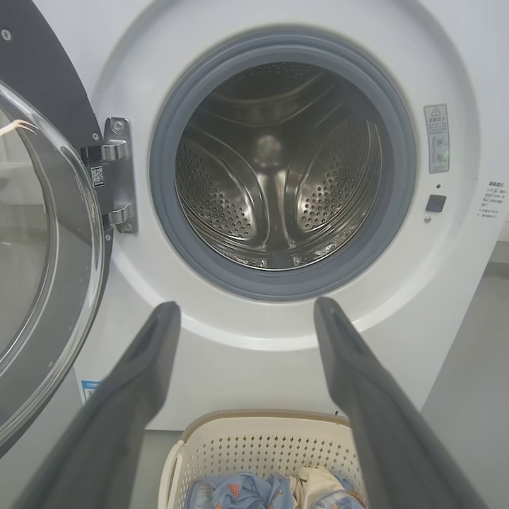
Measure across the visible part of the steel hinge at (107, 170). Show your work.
Actual size ≈ 11.5 cm
Endpoints: (103, 126), (112, 226)
Apparent size = √((112 - 103)² + (226 - 126)²) = 100 px
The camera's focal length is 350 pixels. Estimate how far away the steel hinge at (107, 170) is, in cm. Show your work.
Distance = focal length × actual size / apparent size = 350 × 11.5 / 100 = 40.2 cm
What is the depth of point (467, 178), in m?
0.431
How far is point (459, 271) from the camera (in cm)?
48.0
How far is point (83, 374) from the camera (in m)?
0.539
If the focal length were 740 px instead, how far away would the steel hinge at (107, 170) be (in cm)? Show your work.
Distance = focal length × actual size / apparent size = 740 × 11.5 / 100 = 85.1 cm
